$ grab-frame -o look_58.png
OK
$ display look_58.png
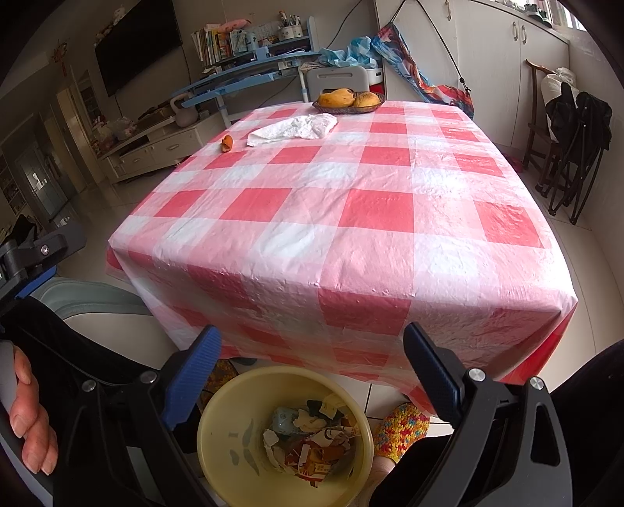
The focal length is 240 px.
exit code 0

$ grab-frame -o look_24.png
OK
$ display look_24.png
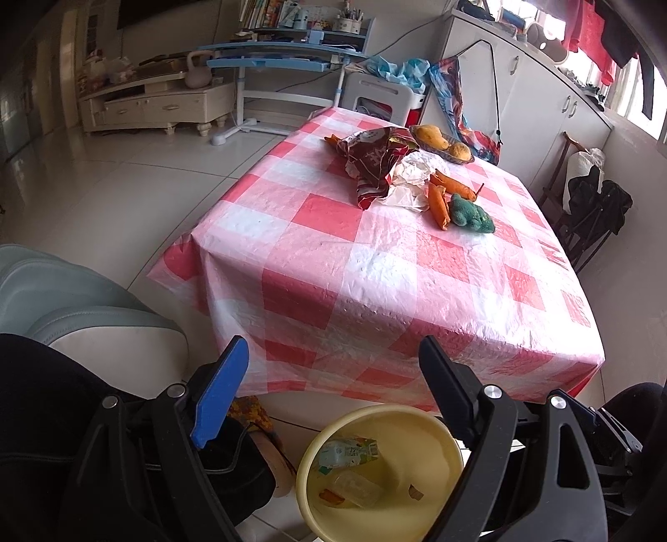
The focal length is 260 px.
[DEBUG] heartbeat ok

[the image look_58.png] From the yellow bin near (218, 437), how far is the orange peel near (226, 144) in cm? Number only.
43.4
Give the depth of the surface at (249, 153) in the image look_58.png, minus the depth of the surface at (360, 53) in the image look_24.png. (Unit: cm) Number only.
-41.7
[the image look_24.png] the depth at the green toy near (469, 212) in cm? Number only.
24.6
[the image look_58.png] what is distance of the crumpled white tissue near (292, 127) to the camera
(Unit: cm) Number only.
32.5
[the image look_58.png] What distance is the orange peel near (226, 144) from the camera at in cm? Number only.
33.0
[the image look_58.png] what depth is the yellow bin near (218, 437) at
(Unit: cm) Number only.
24.4
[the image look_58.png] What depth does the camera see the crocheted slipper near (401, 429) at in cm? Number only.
32.9
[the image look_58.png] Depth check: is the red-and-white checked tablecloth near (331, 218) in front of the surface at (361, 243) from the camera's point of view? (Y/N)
N
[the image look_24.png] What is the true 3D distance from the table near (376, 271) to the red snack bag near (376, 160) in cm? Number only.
13.2
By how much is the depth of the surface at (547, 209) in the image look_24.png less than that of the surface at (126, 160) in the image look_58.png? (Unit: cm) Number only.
43.7
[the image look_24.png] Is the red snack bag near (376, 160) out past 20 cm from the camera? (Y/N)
Y
